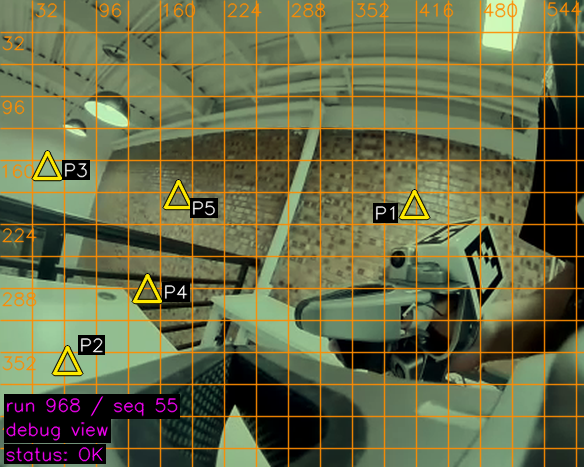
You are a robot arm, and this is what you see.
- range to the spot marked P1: 1.64m.
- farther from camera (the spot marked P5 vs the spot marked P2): The spot marked P5.
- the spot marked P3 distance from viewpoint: 2.48m.
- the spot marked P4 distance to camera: 2.50m.
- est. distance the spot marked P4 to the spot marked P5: 1.50m.
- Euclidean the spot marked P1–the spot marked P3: 6.31m.
